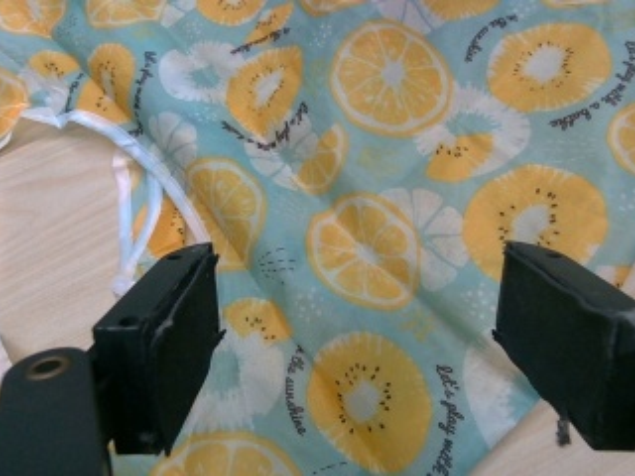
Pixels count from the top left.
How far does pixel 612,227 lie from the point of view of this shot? It's roughly 6.9 inches from the lens.
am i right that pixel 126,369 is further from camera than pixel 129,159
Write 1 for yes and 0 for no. 0
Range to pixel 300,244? 7.3 inches.
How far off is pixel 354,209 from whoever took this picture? That's 7.4 inches.
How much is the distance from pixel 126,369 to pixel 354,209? Just about 5.3 inches.
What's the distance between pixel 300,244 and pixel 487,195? 3.3 inches or so.
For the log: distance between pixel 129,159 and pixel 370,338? It comes to 5.8 inches.
